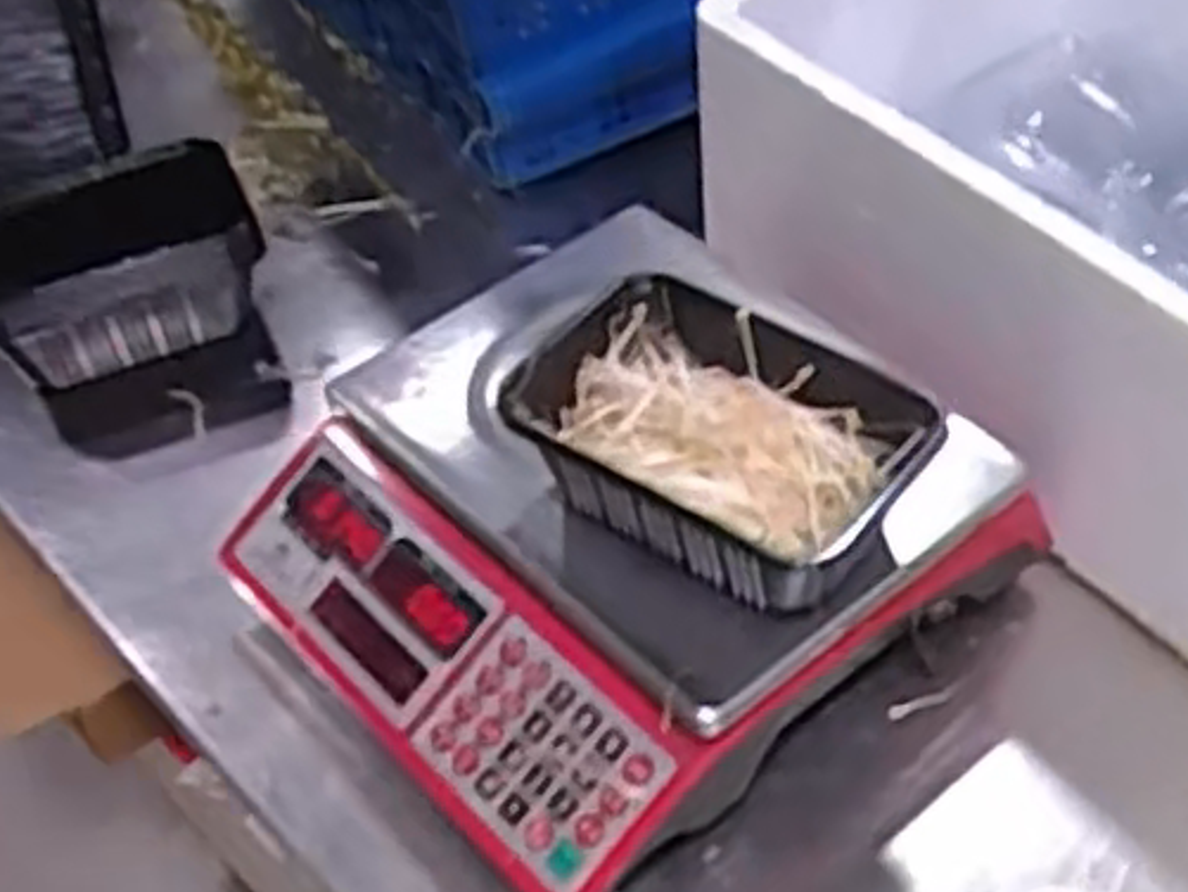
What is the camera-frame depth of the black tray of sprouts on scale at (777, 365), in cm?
70.8
